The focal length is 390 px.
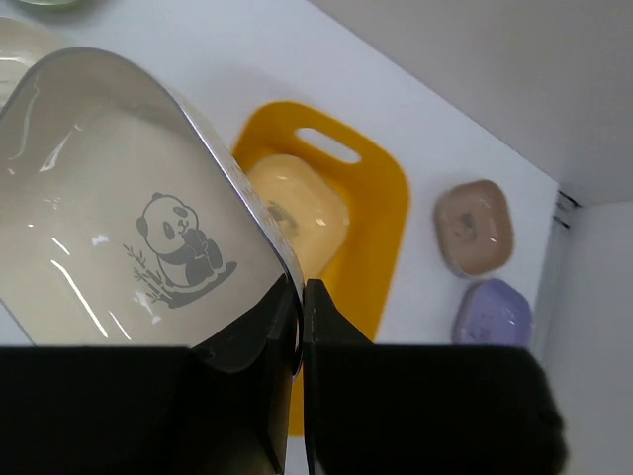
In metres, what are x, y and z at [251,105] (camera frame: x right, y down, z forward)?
(-0.083, -0.173, 0.495)

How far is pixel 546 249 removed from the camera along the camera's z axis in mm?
749

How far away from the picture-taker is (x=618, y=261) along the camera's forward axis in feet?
2.24

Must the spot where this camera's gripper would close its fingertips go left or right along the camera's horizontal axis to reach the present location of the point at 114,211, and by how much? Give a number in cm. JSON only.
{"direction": "left", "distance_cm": 9.5}

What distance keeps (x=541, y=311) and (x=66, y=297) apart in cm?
77.7

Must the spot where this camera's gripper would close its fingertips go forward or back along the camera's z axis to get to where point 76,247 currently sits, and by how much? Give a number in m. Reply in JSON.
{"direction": "forward", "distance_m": 0.048}

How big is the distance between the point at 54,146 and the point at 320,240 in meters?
0.32

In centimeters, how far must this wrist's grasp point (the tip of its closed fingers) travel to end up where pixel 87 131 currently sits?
13.6

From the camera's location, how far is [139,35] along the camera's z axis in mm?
443

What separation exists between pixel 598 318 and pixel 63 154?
80.6 centimetres

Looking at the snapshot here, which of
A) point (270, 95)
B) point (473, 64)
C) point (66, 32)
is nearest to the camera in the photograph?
point (66, 32)

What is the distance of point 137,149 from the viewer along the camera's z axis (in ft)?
0.62

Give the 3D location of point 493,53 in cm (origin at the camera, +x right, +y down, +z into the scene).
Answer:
(23.7, -25.1, 51.6)

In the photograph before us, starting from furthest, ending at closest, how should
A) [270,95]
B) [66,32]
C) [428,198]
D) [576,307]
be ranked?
[576,307], [428,198], [270,95], [66,32]

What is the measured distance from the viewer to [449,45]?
1.726 ft

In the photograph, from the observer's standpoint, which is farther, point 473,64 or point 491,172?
point 491,172

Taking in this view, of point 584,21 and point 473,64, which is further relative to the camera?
point 473,64

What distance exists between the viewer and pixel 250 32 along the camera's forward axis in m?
0.50

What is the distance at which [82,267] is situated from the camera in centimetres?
19.6

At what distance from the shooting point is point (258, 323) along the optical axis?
0.313 feet

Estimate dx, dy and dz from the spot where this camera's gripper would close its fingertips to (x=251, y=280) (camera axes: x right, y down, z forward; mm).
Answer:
(-23, 1, 24)

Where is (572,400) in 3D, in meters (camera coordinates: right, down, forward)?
(0.440, 0.274, 0.661)

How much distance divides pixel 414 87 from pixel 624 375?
0.57m

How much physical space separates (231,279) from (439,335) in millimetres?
500

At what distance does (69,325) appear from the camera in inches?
7.50

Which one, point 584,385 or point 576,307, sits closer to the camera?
point 584,385

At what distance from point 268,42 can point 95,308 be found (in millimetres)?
438
